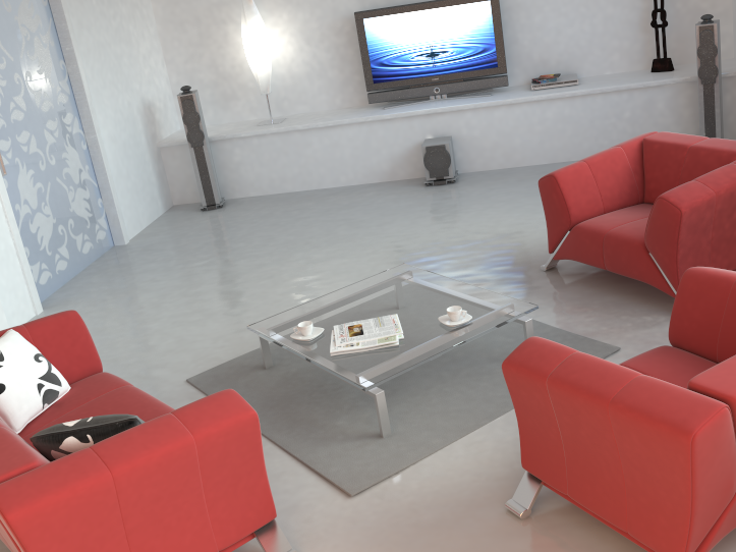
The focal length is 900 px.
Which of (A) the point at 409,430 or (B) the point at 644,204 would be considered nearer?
(A) the point at 409,430

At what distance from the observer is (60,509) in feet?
9.53

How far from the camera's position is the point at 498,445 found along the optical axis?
399cm

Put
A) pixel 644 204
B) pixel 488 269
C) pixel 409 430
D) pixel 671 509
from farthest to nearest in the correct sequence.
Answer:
pixel 488 269 > pixel 644 204 > pixel 409 430 > pixel 671 509

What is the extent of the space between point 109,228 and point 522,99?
3.85m

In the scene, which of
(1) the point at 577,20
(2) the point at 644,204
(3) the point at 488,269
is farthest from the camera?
(1) the point at 577,20

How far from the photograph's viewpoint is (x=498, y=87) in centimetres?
847

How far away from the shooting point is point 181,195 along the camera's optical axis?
29.7ft

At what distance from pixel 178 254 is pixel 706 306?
4871 millimetres

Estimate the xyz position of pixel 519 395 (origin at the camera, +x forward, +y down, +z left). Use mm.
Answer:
(3362, 446, -566)

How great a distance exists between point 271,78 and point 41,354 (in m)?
5.36

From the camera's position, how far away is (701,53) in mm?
7390

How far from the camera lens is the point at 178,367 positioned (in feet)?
17.6

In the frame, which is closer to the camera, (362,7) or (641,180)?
(641,180)

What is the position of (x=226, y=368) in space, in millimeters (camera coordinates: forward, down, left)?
(5197, 525, 807)

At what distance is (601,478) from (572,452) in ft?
0.47

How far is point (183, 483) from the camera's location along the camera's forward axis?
10.5 ft

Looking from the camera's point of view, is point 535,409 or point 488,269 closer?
point 535,409

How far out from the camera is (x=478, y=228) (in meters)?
6.85

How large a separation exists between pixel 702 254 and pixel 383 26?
455 centimetres

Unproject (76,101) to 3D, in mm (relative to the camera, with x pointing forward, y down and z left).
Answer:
(7603, -1463, 2436)

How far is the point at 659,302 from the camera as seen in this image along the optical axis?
508cm

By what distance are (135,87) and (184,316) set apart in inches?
129
